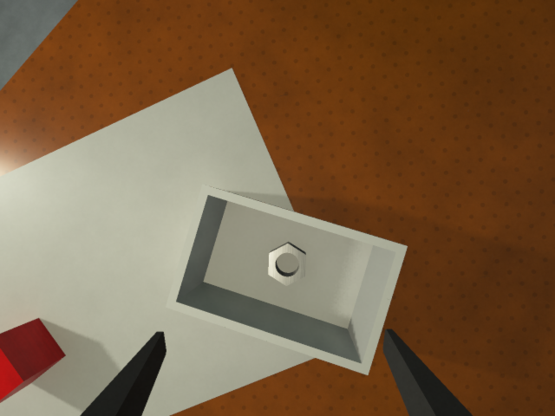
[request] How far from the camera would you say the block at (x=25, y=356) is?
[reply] From the lens, the block at (x=25, y=356) is about 32.0 cm away.
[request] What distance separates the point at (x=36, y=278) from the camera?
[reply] Measured from the camera, the point at (x=36, y=278) is 36.2 cm away.
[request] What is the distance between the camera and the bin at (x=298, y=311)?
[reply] The depth of the bin at (x=298, y=311) is 33.6 cm.
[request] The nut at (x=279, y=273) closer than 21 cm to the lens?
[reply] nope
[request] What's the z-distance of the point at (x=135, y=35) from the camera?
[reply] In camera coordinates, the point at (x=135, y=35) has a depth of 35.7 cm.
